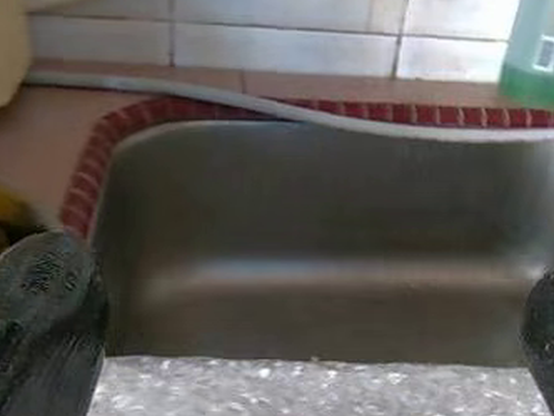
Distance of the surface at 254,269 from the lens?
56.1 cm
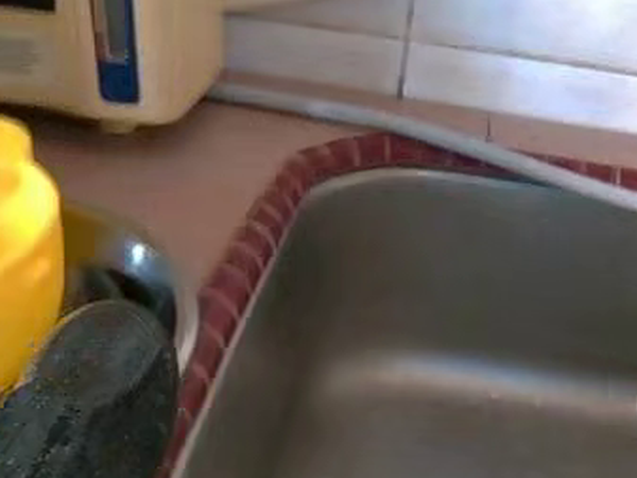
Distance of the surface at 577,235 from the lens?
42.6 cm
